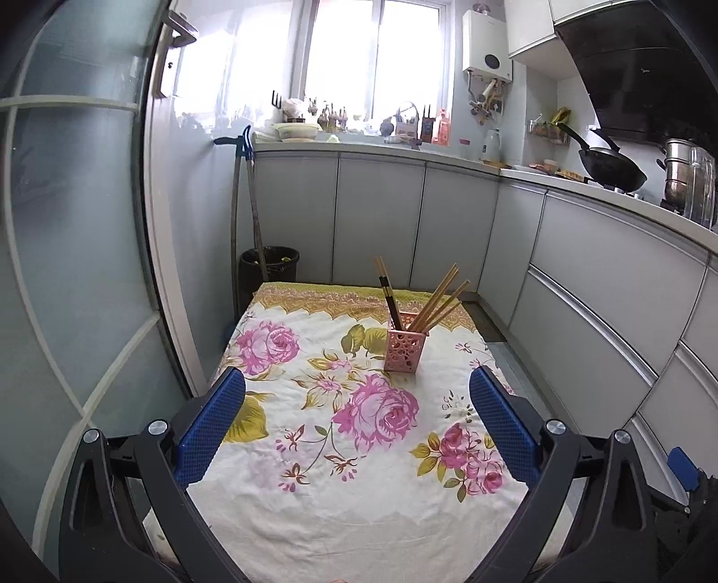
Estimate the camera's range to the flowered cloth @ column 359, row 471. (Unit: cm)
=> Approximately 33.7cm
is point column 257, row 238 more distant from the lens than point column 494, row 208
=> No
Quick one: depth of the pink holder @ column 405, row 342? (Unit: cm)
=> Approximately 51.0cm
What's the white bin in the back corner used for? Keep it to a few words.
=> The bin is black, likely for trash
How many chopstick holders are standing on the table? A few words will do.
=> Just one
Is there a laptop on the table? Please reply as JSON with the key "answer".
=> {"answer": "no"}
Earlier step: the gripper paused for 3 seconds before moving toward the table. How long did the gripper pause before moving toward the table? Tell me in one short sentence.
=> The gripper paused for 3 seconds.
